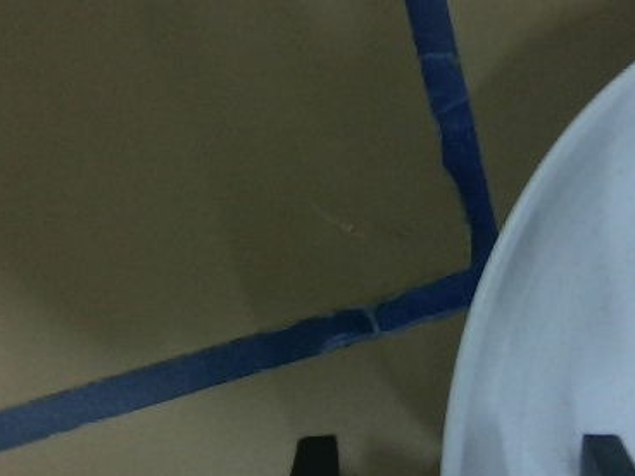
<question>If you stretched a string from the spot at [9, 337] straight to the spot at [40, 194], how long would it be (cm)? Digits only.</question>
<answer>3.4</answer>
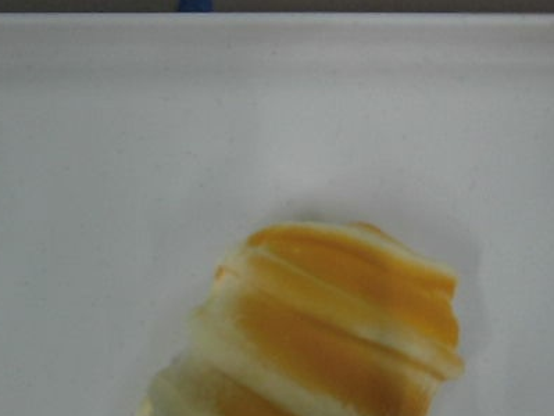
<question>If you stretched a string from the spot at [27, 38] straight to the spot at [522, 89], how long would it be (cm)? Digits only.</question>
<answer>13.5</answer>
